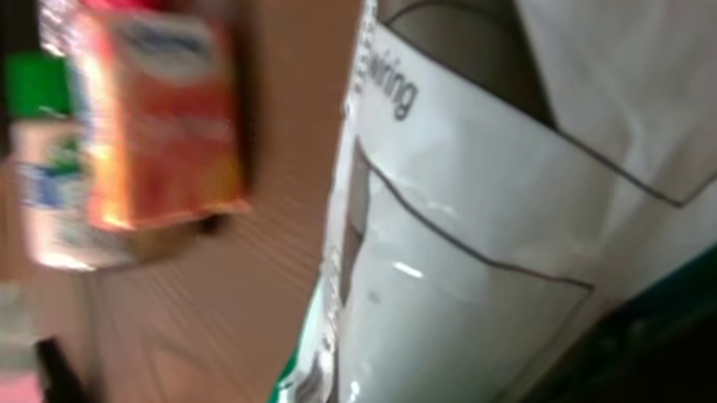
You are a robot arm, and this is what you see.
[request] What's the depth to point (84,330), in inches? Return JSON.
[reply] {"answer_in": 20.5}
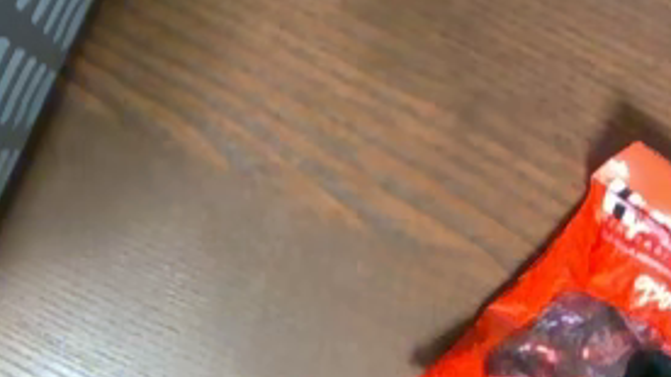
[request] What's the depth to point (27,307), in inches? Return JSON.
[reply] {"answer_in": 14.5}
